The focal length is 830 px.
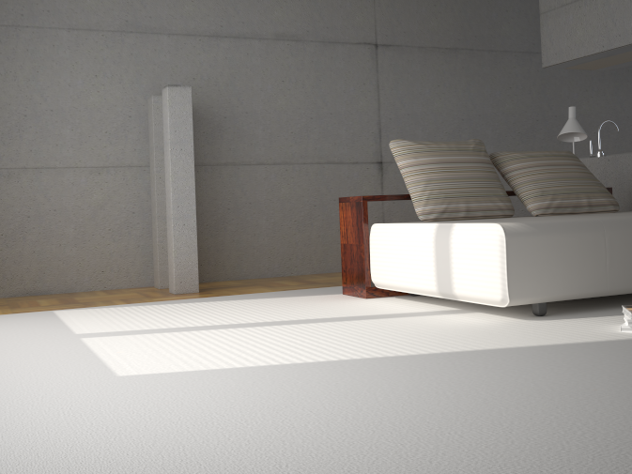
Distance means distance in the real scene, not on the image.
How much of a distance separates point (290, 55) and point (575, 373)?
224 inches

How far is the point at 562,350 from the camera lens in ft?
11.4

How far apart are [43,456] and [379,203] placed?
21.0 feet

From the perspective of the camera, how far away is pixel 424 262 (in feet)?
16.6

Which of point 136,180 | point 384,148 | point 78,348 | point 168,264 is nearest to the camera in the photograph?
point 78,348

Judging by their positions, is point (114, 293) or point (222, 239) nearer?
point (114, 293)

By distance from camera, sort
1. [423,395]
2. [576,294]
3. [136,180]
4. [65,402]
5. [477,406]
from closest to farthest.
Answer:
[477,406] < [423,395] < [65,402] < [576,294] < [136,180]

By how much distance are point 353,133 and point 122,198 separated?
2384 millimetres

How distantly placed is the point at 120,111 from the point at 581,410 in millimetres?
5848

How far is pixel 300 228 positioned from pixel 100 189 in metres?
1.92

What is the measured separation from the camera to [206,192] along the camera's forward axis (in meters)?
7.79

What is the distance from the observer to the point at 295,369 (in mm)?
3349

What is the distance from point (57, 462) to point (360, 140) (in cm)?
645

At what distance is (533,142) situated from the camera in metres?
9.22

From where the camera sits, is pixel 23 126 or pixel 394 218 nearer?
pixel 23 126

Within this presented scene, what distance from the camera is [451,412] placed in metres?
2.54

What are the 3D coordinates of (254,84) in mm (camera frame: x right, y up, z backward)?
(-596, 1474, -7952)

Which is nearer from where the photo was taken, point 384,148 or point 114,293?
point 114,293

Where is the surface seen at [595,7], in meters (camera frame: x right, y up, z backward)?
(2.57, 2.10, -7.41)

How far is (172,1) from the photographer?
25.1 ft

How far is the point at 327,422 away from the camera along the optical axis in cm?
250

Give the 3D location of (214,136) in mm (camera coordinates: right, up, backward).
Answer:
(-952, 947, -7815)

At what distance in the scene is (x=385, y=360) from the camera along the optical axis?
343 centimetres
